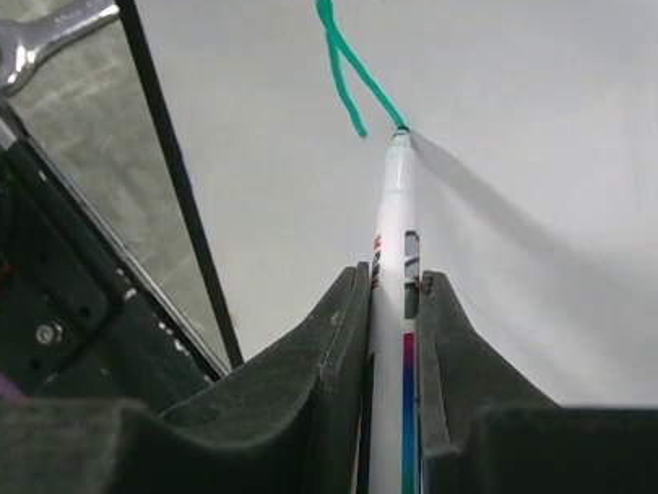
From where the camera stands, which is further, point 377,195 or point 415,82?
point 377,195

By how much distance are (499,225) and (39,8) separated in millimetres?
342

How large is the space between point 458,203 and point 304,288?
6.3 centimetres

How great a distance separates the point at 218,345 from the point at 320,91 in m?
0.22

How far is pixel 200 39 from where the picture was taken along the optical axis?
0.613 feet

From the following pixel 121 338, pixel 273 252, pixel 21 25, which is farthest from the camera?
pixel 21 25

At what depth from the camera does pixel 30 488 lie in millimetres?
34

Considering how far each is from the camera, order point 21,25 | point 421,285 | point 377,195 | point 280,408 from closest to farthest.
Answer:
point 280,408
point 421,285
point 377,195
point 21,25

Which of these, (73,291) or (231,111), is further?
(73,291)

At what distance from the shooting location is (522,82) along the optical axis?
16.3 centimetres

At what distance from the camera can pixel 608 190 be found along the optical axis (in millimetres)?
172

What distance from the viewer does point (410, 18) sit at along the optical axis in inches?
6.44

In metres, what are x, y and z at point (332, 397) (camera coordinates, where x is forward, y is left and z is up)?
(0.087, -0.001, -0.018)

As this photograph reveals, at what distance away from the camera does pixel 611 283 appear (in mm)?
187

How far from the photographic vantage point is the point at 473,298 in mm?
206

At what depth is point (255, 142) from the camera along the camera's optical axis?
20.1 cm

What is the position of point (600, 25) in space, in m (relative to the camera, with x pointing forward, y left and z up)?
(0.149, -0.061, 0.050)

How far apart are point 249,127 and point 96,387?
0.24 meters

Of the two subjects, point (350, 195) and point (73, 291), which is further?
point (73, 291)

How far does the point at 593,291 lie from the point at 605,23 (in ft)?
0.25

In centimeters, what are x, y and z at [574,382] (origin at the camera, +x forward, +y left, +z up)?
(21.0, -7.5, -4.1)

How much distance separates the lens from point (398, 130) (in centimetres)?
18.2

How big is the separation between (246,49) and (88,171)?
0.814ft
